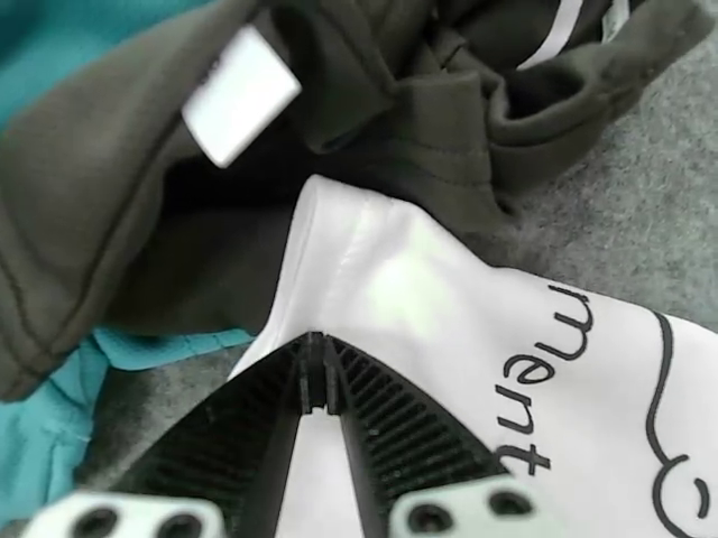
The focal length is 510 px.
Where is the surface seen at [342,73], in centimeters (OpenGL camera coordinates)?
(-0.1, 3.1, -8.3)

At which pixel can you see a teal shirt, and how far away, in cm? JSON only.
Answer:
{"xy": [80, 34], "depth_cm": 9.3}

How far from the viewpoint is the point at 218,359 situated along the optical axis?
141 millimetres

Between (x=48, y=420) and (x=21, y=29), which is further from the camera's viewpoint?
(x=48, y=420)

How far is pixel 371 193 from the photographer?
11.7 centimetres

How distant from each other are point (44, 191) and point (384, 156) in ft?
0.21

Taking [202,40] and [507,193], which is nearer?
[202,40]

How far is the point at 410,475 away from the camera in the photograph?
80 millimetres

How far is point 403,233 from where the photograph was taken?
0.403ft

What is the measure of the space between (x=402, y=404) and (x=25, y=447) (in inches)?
3.46

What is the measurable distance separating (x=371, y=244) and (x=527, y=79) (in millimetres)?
50

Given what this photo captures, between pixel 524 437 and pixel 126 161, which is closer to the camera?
pixel 126 161

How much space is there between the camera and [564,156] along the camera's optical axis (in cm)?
9.1

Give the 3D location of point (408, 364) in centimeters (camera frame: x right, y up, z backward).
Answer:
(1.6, -2.6, -13.1)

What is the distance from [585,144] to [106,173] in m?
0.08

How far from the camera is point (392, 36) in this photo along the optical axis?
0.09 m

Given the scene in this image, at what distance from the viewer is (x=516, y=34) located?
4.53 inches

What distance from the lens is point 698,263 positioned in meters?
0.15
